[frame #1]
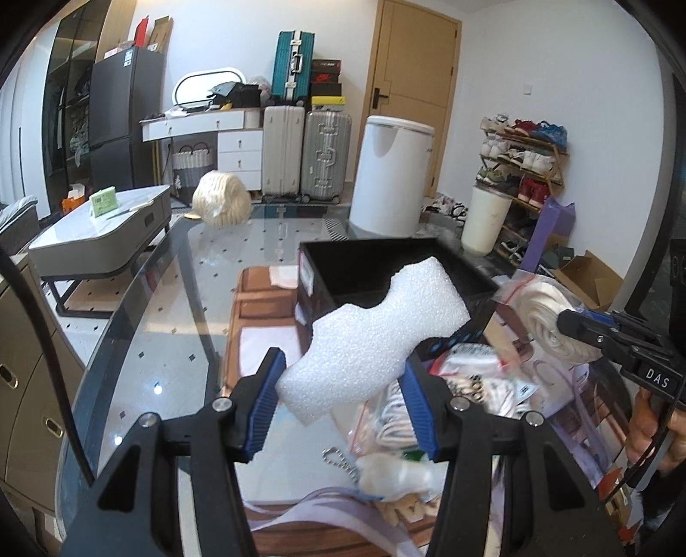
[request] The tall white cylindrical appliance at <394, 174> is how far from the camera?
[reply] It's 0.443 m away.
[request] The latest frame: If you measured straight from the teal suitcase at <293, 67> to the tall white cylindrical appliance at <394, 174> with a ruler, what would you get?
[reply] Roughly 1.713 m in a straight line.
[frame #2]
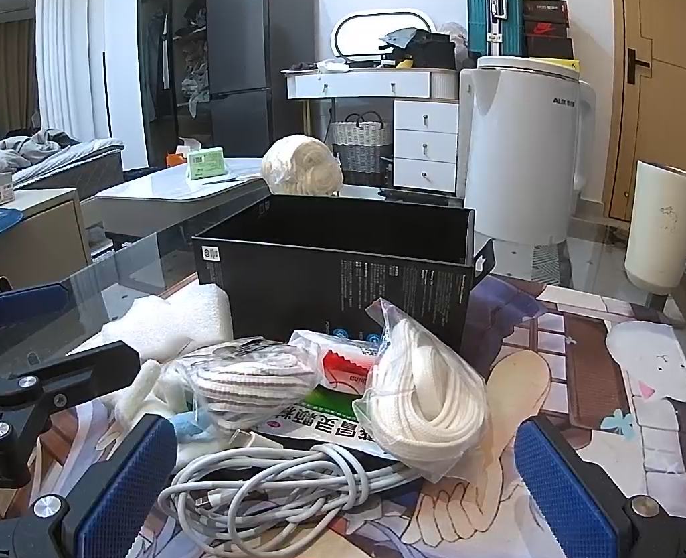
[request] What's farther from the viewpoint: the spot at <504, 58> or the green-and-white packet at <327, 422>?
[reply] The spot at <504, 58> is farther.
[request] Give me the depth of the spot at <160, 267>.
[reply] The camera is 0.412 m from the spot at <160, 267>.
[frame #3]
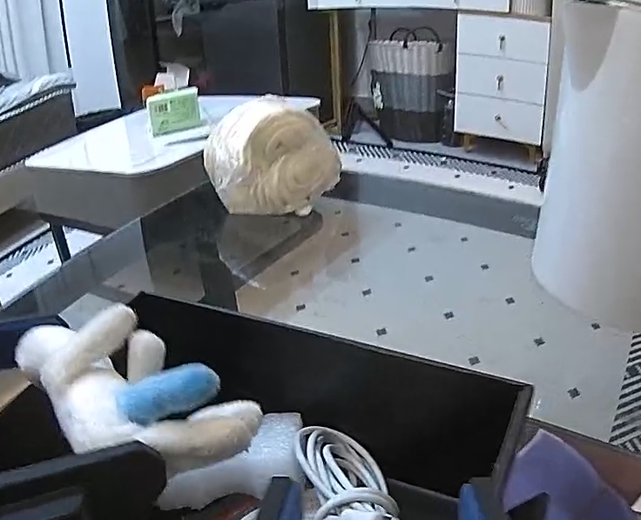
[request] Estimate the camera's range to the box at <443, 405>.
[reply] 0.182 m or so.
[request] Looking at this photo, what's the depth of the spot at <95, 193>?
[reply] 1.082 m.
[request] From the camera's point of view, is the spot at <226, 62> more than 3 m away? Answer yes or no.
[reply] no
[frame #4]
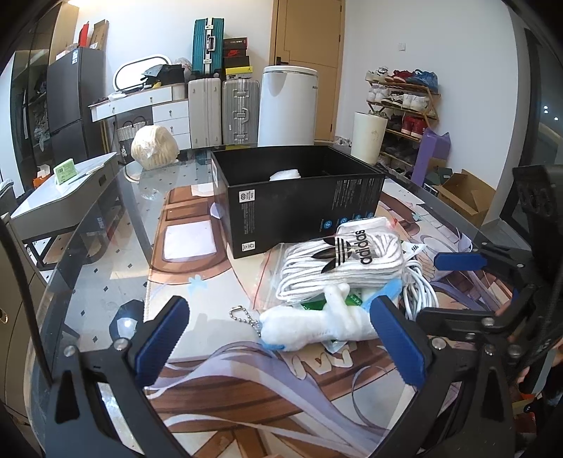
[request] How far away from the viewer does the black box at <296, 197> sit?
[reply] It's about 0.189 m away.
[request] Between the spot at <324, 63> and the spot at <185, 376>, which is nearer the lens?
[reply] Should be the spot at <185, 376>.
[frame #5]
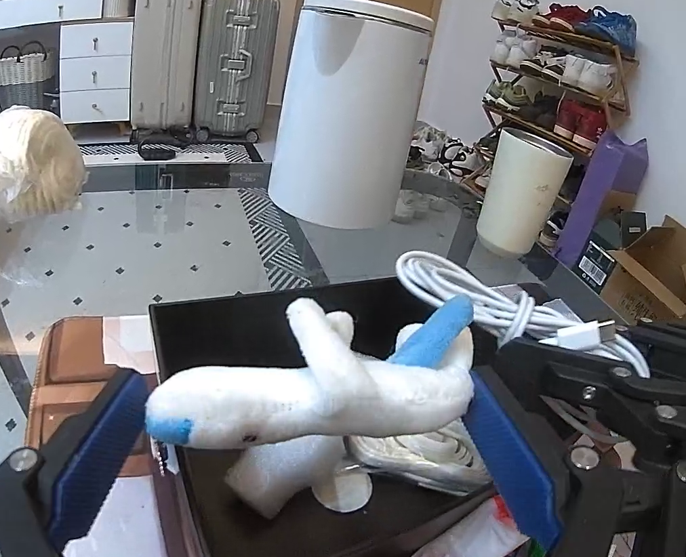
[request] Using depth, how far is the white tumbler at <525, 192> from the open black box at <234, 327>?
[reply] 0.333 m or so.
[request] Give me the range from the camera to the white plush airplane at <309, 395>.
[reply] The camera is 0.097 m from the white plush airplane at <309, 395>.
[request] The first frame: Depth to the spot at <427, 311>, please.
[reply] Maybe 0.115 m.
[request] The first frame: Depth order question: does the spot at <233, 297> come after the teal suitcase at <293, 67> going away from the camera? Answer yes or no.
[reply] no
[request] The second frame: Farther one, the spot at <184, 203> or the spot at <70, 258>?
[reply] The spot at <184, 203> is farther.
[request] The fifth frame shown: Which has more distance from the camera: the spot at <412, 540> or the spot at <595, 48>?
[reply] That's the spot at <595, 48>.
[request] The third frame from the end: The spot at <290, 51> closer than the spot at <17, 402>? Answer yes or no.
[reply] no
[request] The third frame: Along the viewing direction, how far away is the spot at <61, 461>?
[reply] The camera is 0.102 m from the spot at <61, 461>.
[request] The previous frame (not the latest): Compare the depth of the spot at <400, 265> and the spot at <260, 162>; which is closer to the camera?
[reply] Should be the spot at <400, 265>.
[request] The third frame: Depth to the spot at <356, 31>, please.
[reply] Its depth is about 2.379 m.
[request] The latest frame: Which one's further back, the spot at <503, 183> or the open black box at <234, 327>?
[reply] The spot at <503, 183> is the farther one.
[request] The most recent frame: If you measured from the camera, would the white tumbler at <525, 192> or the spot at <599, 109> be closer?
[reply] Closer: the white tumbler at <525, 192>
